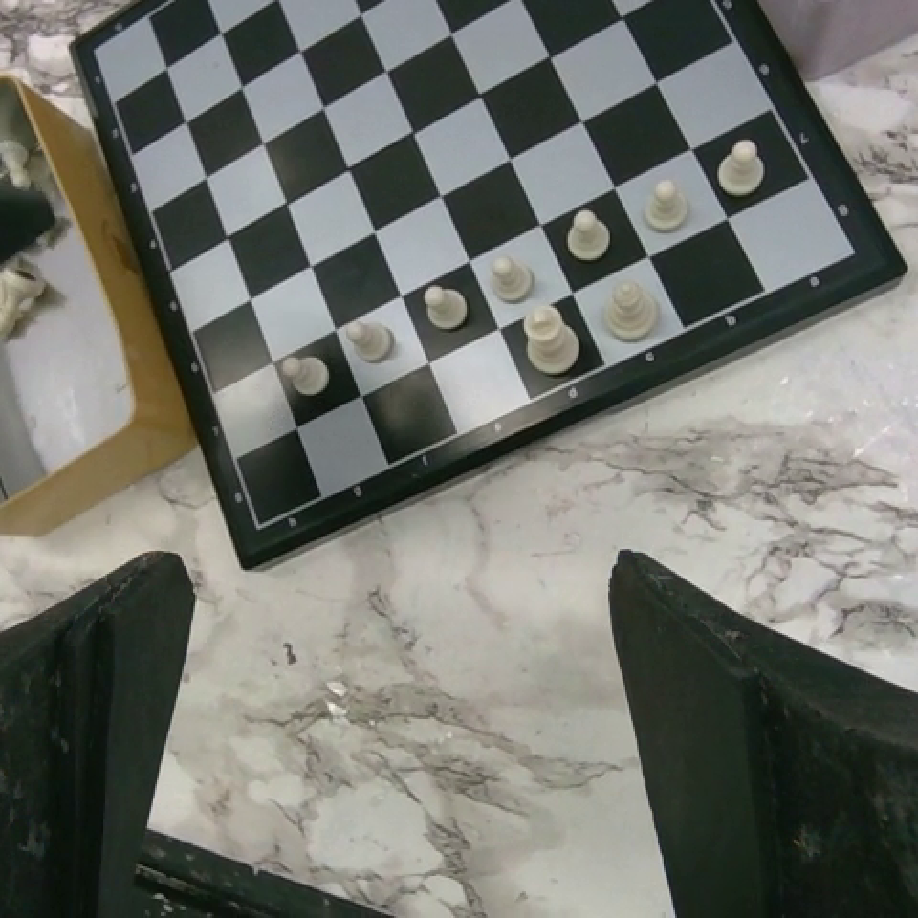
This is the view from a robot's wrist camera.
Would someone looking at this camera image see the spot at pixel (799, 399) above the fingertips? Yes.
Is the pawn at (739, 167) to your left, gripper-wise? No.
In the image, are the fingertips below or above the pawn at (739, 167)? Below.
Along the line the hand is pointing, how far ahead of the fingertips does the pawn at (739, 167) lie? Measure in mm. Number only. 189
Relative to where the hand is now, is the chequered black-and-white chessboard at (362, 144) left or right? left
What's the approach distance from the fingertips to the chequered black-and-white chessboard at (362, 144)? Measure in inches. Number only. 10.0
